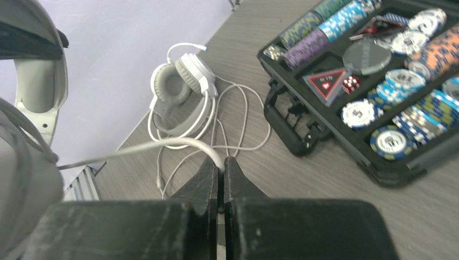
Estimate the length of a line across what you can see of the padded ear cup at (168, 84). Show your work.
Real size ≈ 9.7 cm
Endpoints: (158, 70), (181, 103)
Apparent size = √((181 - 158)² + (103 - 70)²) = 40 px
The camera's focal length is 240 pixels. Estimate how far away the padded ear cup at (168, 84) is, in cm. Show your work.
Depth = focal length × real size / apparent size = 240 × 9.7 / 40 = 58.2 cm
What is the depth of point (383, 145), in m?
0.259
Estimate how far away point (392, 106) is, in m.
0.275
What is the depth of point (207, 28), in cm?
79.2
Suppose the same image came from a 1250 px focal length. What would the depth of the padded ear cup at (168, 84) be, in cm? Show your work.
Depth = focal length × real size / apparent size = 1250 × 9.7 / 40 = 303.1 cm
